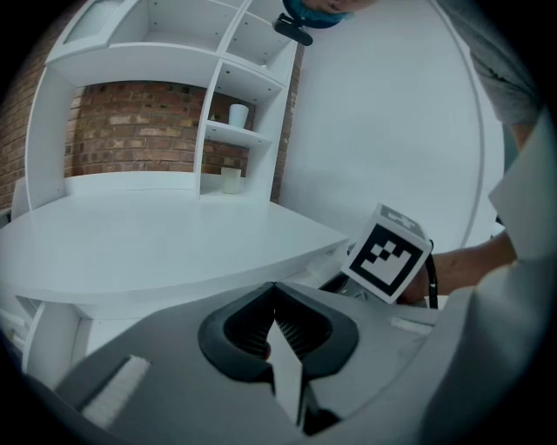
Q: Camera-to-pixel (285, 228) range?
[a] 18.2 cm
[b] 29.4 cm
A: b
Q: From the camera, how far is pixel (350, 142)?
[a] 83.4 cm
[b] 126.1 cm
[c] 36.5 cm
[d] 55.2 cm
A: d
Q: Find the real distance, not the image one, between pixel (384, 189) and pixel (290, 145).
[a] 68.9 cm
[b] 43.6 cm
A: a
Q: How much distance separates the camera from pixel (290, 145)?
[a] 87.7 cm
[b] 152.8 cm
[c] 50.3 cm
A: a
